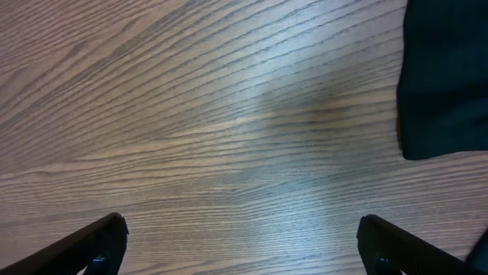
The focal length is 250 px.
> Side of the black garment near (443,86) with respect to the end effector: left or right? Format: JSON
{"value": "right"}
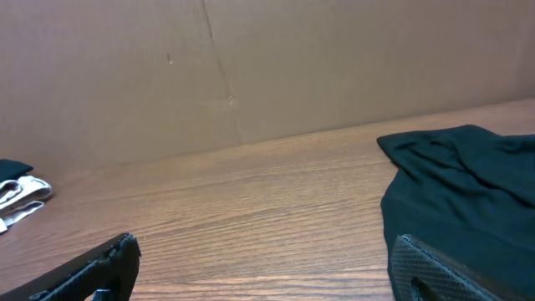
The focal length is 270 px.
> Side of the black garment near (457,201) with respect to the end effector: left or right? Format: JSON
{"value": "right"}
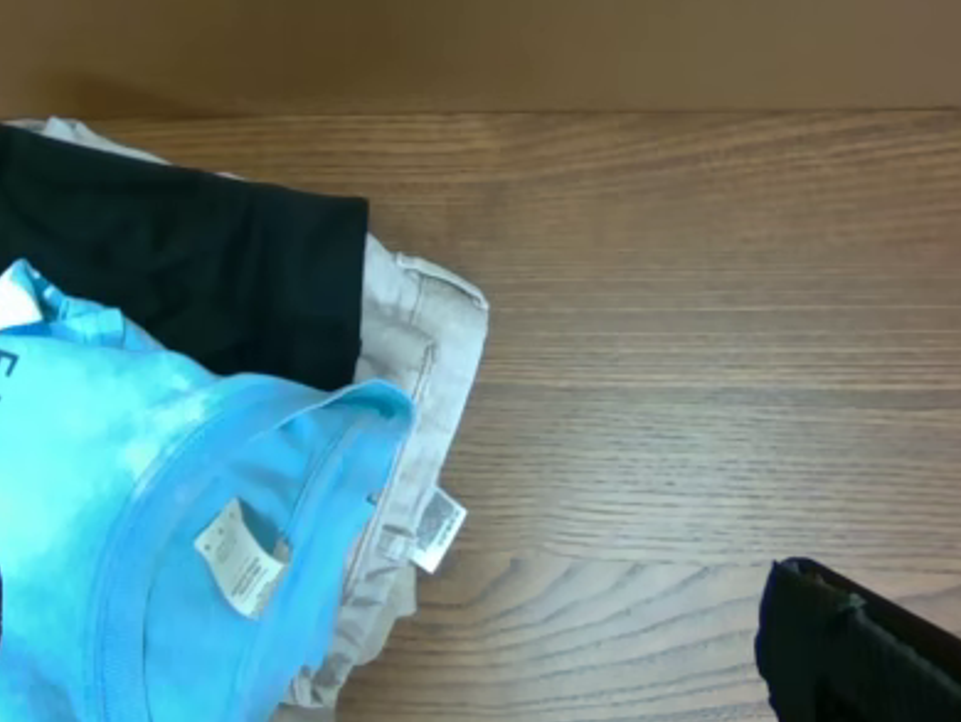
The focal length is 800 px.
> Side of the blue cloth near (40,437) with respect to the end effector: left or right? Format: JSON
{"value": "left"}
